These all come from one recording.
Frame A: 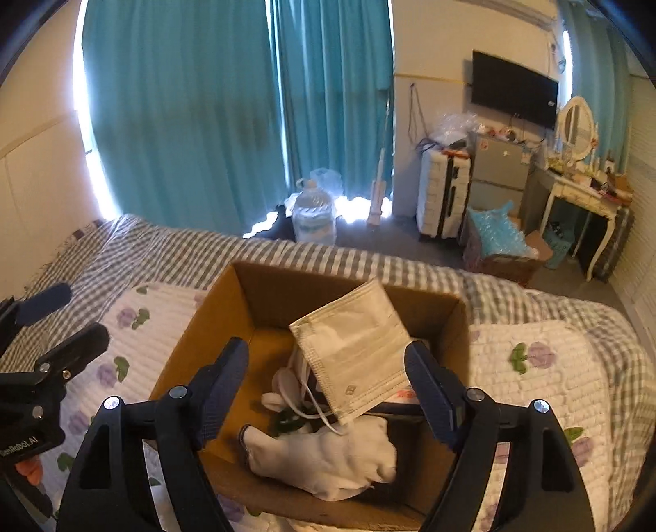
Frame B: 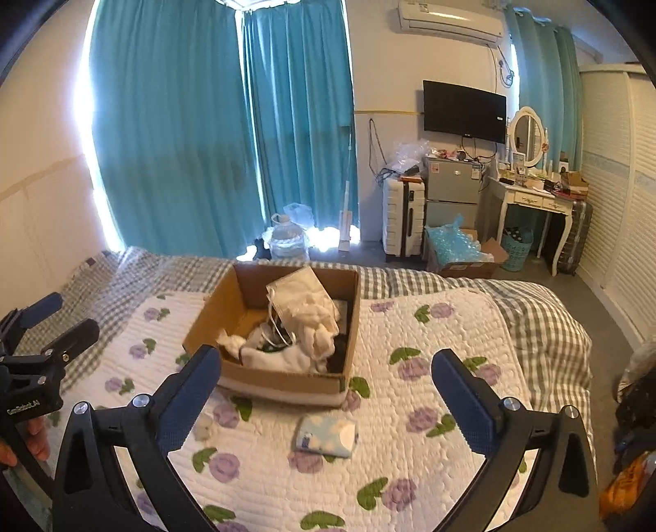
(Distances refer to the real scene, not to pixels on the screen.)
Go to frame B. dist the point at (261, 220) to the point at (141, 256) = 1600 mm
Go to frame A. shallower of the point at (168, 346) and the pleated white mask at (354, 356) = the pleated white mask at (354, 356)
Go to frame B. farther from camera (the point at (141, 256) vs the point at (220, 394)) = the point at (141, 256)
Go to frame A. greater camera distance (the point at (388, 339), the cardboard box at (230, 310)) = the cardboard box at (230, 310)
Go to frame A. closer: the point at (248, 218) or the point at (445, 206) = the point at (445, 206)
